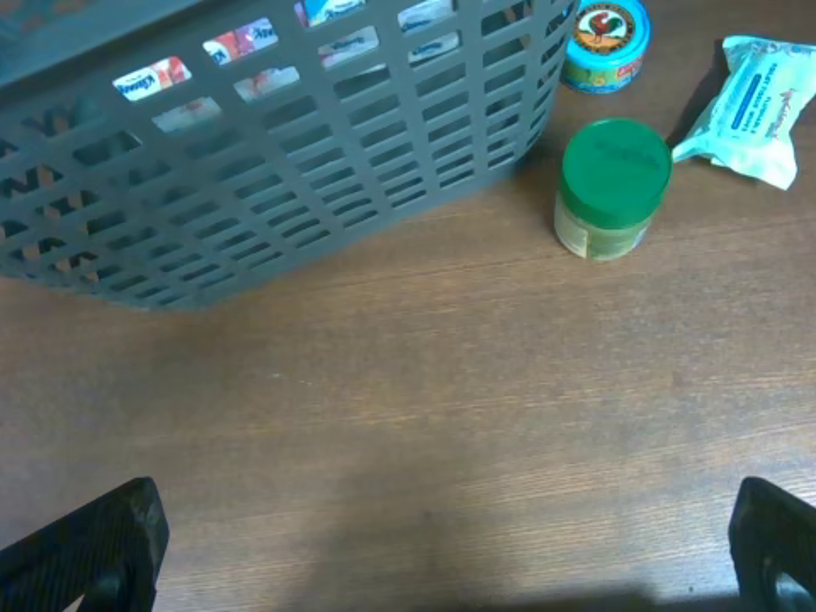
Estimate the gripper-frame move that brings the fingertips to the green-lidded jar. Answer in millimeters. right 100 mm; up 9 mm; forward 273 mm
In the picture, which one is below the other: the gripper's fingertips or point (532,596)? point (532,596)
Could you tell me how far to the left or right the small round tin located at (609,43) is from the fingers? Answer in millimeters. right 120 mm
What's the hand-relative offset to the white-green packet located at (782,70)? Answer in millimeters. right 241 mm; up 61 mm; forward 365 mm
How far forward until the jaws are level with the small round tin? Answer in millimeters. 399 mm
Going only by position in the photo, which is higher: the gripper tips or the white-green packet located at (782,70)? the white-green packet located at (782,70)
